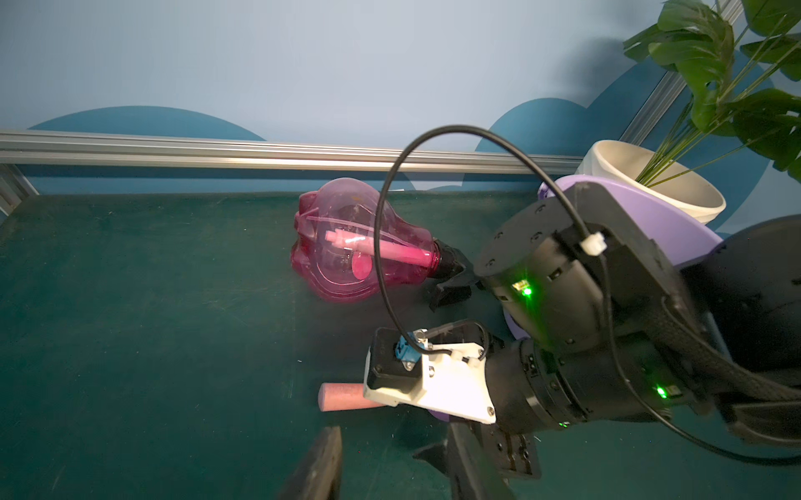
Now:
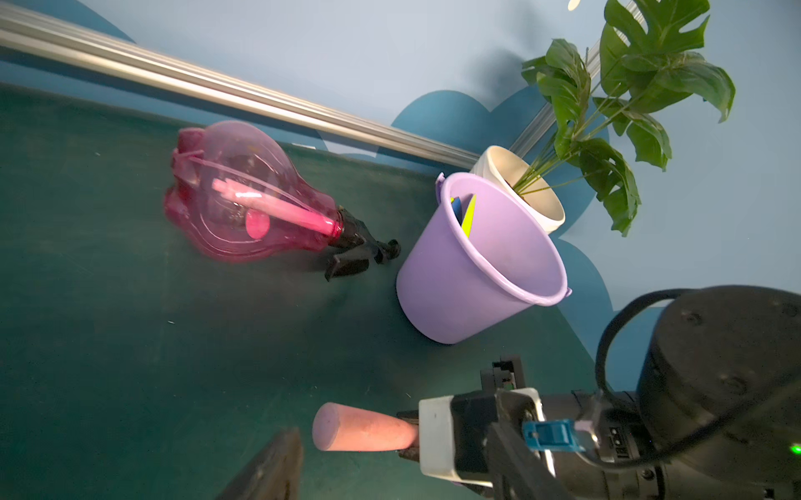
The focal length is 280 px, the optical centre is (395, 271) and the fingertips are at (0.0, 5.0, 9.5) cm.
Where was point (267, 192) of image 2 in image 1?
[370, 235]
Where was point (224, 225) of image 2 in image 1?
[336, 270]
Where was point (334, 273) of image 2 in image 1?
[438, 302]
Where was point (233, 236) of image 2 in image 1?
[344, 278]
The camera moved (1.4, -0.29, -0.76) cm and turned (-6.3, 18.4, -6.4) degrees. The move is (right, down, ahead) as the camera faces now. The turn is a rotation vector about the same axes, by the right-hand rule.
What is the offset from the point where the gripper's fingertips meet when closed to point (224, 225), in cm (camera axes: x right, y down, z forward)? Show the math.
Same point in image 1: (336, 270)
Lens distortion: small
Without the rotation = (336, 270) rotated by (6.3, -18.4, 6.4) degrees = (233, 224)
Shift in x = 233 - 224 = 9 px, too small to triangulate
Estimated depth ≈ 28.0 cm
Right of the camera ≈ -17.1 cm
Down from the camera ≈ -4.4 cm
From the fingertips = (right, down, depth) - fingertips = (-17.1, -4.4, 28.0) - (0.0, 5.0, 9.5) = (-17.1, -9.4, 18.5) cm
Between the fingers? no
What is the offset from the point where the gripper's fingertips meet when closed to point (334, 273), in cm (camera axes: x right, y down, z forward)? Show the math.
Same point in image 1: (438, 302)
Lens distortion: small
Without the rotation = (438, 302) rotated by (6.3, -18.4, 6.4) degrees = (345, 270)
Shift in x = 345 - 334 = 11 px
Pixels from centre = 345 - 395 = -50 px
Depth = (focal length · move right - pixels from centre · move ahead) / shift = (280 · 1.4 - (-50) · (-0.76)) / 11 = (392 - 38) / 11 = 354 / 11 = 32.2 cm
Right of the camera = (x - centre x) · depth / focal length = (334 - 395) · 32.2 / 280 = -7.0 cm
Down from the camera = (y - centre y) · depth / focal length = (273 - 271) · 32.2 / 280 = 0.2 cm
From the fingertips = (right, down, depth) - fingertips = (-7.0, 0.2, 32.2) - (0.0, 5.0, 9.5) = (-7.0, -4.8, 22.7) cm
Between the fingers? no
